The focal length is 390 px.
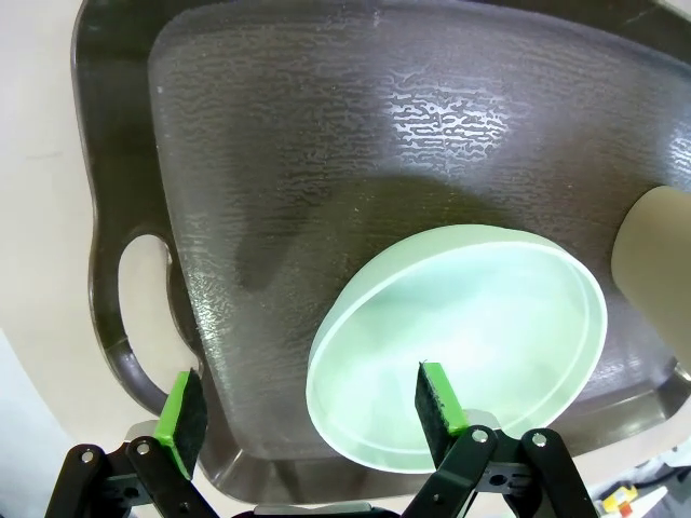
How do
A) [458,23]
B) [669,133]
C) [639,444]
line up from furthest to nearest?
1. [639,444]
2. [669,133]
3. [458,23]

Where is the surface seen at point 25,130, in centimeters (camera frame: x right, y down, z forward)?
(-14.0, -6.0, 12.5)

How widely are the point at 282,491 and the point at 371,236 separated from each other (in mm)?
176

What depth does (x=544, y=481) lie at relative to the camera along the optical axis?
7.9 centimetres

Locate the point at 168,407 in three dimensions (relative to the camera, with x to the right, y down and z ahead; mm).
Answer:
(-54, 44, 109)

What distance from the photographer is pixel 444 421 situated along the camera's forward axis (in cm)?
10.8

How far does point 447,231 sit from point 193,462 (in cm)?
11.8

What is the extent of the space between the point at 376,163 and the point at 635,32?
136mm

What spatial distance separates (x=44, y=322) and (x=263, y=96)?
0.17 metres

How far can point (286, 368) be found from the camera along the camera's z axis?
0.19 m

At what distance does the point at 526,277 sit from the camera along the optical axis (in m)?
0.15

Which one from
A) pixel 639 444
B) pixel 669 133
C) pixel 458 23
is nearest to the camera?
pixel 458 23

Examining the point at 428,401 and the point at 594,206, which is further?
the point at 594,206

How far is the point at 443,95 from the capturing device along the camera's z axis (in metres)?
0.13

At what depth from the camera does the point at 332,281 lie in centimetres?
16.9

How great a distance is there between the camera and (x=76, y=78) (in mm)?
98

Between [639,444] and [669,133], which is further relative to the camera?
[639,444]

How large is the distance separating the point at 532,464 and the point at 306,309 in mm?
116

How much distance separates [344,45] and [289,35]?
0.065 ft

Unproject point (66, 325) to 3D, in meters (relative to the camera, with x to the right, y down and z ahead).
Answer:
(-0.152, 0.033, 0.176)

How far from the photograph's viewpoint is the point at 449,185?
0.497ft

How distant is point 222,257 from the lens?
0.16 m

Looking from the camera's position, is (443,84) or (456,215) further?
(456,215)
